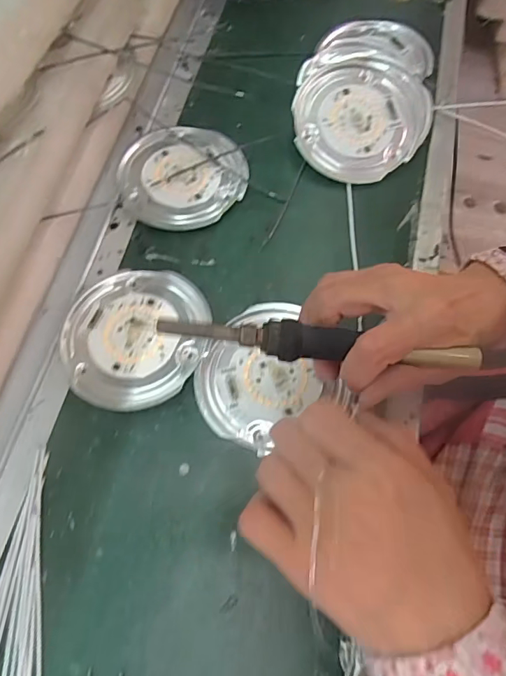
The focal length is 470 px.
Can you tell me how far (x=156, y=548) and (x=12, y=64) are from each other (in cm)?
31.0

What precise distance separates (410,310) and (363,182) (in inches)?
7.58

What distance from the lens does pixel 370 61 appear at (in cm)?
41.6

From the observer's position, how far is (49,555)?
0.285m

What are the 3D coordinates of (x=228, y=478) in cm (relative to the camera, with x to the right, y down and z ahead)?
(-1.6, 9.1, 30.7)

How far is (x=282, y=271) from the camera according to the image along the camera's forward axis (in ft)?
1.201

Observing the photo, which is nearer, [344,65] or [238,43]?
[344,65]

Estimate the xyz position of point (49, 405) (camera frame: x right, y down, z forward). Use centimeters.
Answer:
(-13.7, 4.5, 32.0)

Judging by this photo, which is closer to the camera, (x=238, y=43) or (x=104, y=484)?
(x=104, y=484)

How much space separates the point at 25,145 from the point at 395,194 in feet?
0.914

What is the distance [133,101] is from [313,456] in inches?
13.31

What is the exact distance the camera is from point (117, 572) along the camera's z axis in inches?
11.07

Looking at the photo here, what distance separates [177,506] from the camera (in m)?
0.299

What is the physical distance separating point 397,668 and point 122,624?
15.6 cm

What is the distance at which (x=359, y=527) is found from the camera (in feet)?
0.655

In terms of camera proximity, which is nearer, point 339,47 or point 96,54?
point 96,54

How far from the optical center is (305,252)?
0.375 m

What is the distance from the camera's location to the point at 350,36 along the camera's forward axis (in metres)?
0.455

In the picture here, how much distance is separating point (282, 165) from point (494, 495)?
0.305 metres

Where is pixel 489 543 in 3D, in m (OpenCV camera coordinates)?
(0.167, 0.145, 0.335)

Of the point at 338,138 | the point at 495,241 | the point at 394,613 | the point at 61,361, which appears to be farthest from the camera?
the point at 495,241

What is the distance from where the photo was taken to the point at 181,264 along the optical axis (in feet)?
1.200

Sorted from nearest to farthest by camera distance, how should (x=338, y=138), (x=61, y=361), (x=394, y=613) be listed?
(x=394, y=613), (x=61, y=361), (x=338, y=138)
